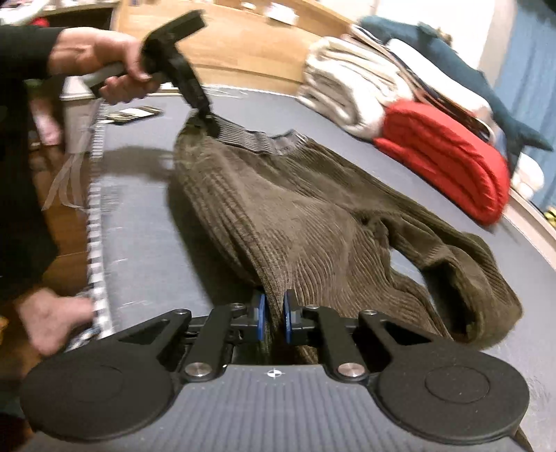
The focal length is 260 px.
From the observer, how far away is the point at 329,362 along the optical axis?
0.203ft

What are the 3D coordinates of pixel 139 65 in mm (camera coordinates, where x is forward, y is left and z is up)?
(272, 194, 237)

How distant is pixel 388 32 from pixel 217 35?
2.824 ft

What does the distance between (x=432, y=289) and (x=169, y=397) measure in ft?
1.297

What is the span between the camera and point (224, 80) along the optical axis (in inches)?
43.54

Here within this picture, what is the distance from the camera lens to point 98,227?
27.5 cm

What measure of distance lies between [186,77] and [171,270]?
246 millimetres

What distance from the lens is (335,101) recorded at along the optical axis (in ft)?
3.612

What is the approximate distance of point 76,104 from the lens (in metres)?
0.807

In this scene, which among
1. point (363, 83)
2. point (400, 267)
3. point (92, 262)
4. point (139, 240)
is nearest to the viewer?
point (92, 262)

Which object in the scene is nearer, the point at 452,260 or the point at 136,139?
the point at 452,260

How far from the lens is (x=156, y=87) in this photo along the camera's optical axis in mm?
314

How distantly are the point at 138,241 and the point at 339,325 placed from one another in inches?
10.63

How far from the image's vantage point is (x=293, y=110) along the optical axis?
1084mm

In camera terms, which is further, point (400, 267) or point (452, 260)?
point (400, 267)

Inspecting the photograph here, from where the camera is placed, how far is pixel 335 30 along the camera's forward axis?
1.167 metres

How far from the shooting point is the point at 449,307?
31.4 cm

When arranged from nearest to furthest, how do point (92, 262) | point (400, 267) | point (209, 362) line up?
point (209, 362) → point (92, 262) → point (400, 267)

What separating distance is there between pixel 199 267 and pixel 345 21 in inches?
65.20

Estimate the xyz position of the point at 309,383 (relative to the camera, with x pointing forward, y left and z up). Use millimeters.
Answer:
(55, -8, -36)

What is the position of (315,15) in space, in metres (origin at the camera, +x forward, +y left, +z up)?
(1.055, -0.217, 1.213)

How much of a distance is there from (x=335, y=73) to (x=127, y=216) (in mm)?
1135

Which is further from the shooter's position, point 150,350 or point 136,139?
point 136,139
